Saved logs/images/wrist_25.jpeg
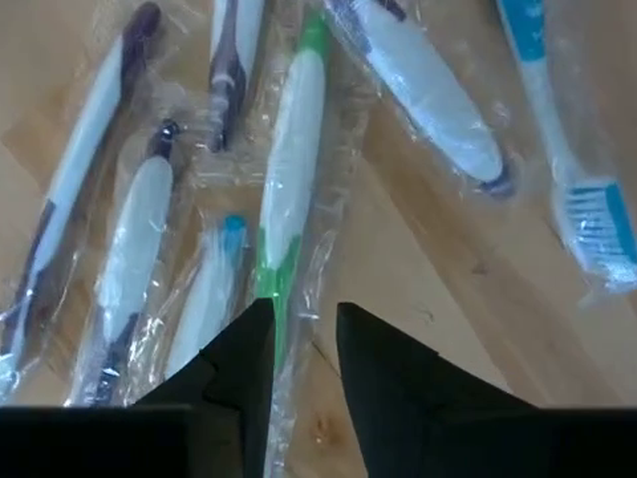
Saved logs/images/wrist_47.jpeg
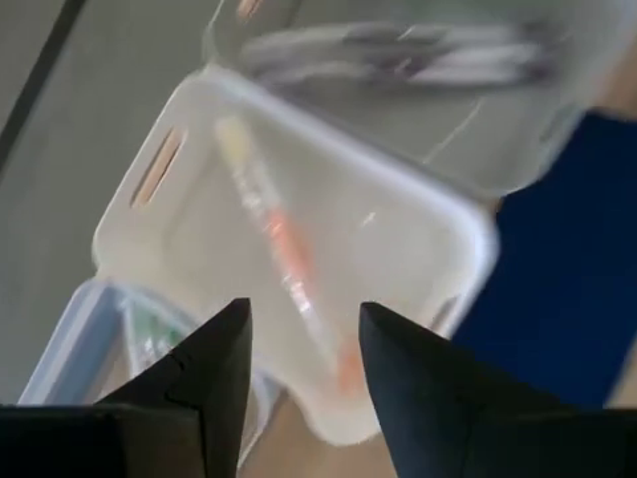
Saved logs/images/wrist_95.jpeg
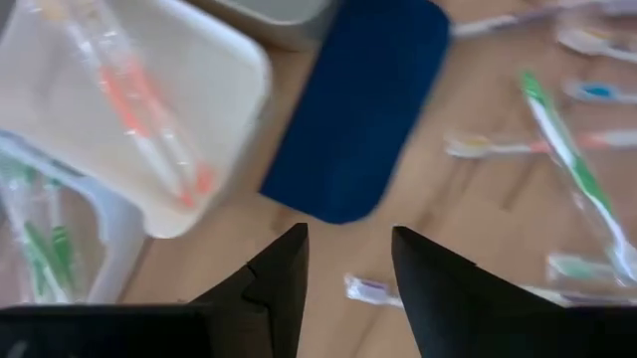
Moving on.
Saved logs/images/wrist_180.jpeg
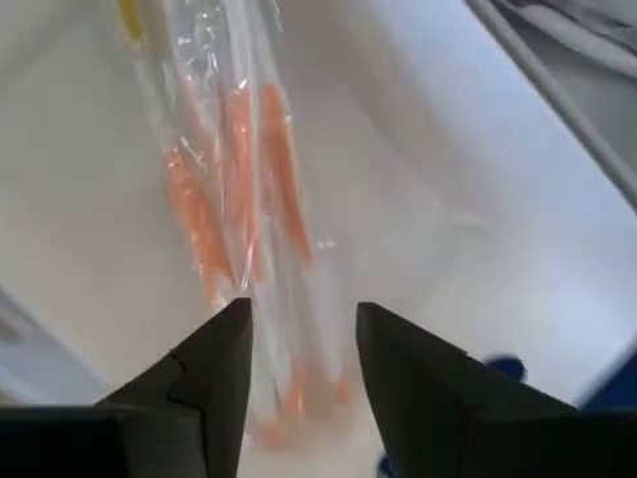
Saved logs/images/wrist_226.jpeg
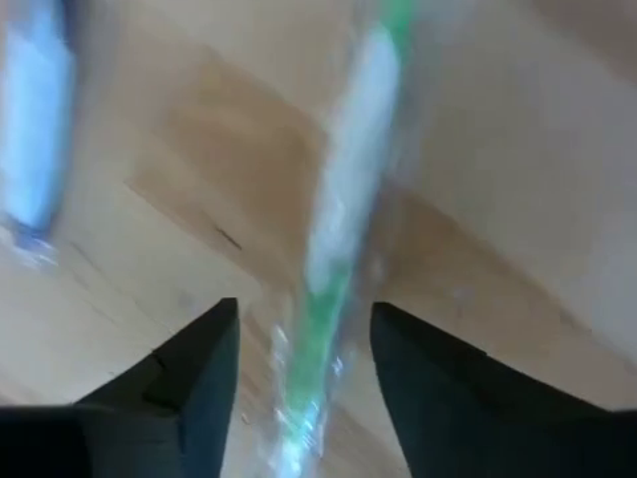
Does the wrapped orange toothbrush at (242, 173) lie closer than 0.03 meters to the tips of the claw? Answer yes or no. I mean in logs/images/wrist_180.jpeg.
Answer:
no
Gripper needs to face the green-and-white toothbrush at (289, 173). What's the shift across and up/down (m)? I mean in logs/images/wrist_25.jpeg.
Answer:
Translate 0.004 meters to the left and 0.032 meters up.
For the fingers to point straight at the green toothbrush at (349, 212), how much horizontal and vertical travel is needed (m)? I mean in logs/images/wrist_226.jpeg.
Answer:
Approximately 0.011 meters to the right and 0.026 meters up.
